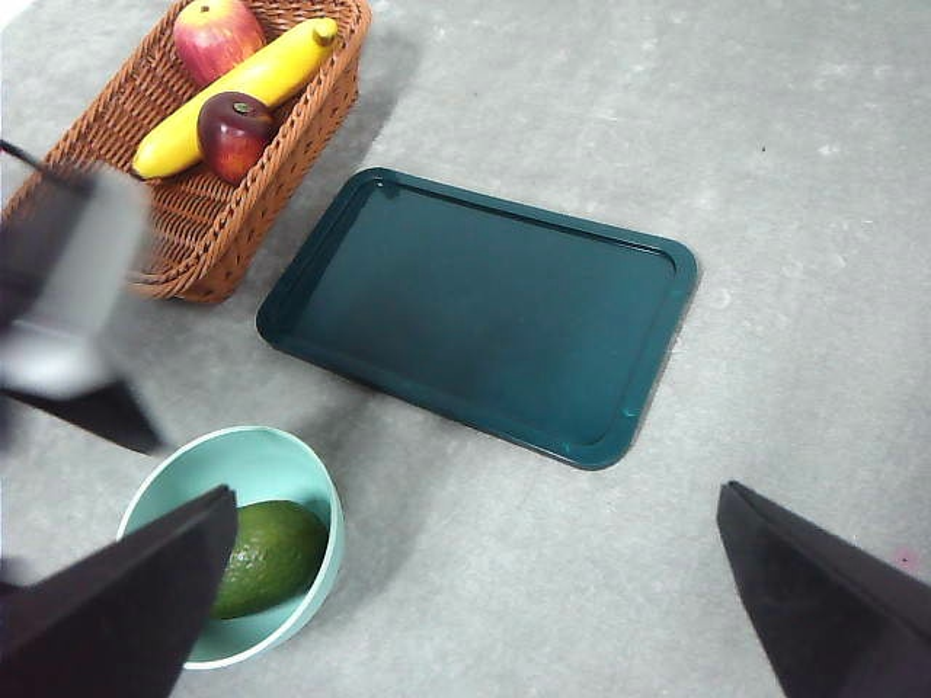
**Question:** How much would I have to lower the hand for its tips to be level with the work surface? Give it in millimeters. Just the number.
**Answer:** 242

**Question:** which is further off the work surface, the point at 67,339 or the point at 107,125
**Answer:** point at 67,339

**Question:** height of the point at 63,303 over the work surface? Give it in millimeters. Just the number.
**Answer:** 226

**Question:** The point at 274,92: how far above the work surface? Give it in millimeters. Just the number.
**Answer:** 52

